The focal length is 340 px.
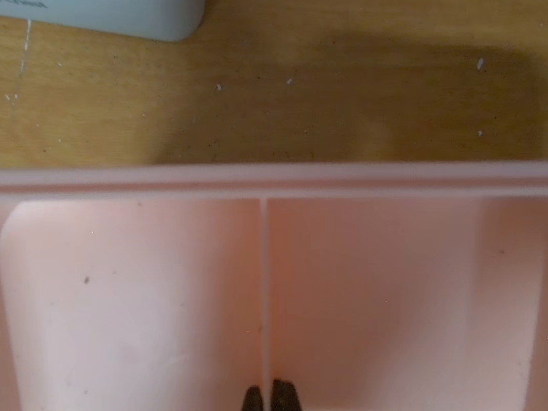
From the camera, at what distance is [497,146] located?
25.6 cm

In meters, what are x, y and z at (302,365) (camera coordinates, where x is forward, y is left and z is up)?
(0.098, -0.008, -0.043)

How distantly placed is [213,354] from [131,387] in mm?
26

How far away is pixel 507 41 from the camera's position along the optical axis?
0.251m

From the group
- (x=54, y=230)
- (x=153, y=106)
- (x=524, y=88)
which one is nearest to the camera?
(x=54, y=230)

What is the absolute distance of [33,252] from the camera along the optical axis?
0.091m

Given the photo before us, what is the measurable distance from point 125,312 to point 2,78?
7.51 inches

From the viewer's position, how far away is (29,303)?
0.093 meters

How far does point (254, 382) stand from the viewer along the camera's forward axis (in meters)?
0.098

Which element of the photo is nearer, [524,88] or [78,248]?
[78,248]

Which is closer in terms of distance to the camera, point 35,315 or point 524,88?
point 35,315

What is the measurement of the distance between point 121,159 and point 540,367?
0.219 metres

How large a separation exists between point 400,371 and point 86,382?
9.1 centimetres

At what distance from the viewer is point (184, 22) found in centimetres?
19.3

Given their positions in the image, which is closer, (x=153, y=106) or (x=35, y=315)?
(x=35, y=315)

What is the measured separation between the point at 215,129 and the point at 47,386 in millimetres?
161

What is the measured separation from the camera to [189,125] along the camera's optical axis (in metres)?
0.220

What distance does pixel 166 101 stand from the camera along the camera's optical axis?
8.53 inches

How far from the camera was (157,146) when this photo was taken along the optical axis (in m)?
0.218

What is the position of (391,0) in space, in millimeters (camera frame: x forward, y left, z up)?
(236, -78, 129)

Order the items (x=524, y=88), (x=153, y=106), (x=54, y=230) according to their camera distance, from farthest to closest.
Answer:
(x=524, y=88)
(x=153, y=106)
(x=54, y=230)

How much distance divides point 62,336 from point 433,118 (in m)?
0.248

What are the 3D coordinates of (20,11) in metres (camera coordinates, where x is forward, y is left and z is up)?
(0.183, 0.140, 0.100)
